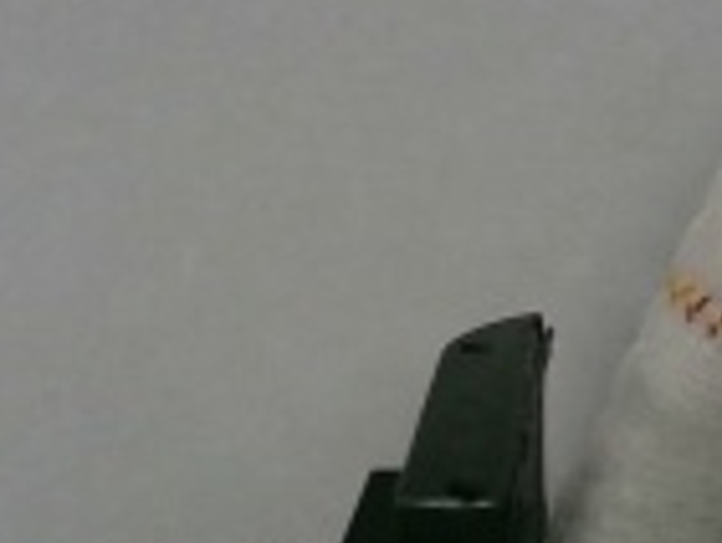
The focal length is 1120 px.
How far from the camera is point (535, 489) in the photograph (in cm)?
8.3

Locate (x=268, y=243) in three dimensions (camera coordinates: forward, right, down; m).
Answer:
(0.142, -0.011, -0.003)

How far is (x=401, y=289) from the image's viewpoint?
135mm

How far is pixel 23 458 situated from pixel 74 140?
45 mm

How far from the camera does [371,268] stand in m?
0.138

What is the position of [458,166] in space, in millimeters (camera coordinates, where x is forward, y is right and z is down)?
(143, 13, -13)

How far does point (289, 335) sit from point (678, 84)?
0.195 ft

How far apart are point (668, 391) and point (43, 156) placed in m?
0.097

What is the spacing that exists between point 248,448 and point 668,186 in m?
0.059

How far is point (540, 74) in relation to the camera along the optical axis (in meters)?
0.148

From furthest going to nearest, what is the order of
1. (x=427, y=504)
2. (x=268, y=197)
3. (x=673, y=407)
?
(x=268, y=197) → (x=673, y=407) → (x=427, y=504)

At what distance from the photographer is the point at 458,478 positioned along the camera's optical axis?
0.235ft

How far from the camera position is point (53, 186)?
0.154m

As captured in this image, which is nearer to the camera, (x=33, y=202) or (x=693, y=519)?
(x=693, y=519)

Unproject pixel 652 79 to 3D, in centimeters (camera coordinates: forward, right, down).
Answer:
(14.4, 3.8, -2.5)

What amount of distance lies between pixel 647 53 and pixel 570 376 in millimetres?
49

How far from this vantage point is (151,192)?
0.150m

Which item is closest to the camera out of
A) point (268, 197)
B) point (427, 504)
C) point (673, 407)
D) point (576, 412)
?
point (427, 504)

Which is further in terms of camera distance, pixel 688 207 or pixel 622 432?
pixel 688 207

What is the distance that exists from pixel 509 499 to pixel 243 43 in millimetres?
105

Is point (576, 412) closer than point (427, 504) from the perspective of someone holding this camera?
No

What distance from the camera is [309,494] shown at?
0.406ft

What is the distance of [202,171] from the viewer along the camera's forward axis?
0.151 meters
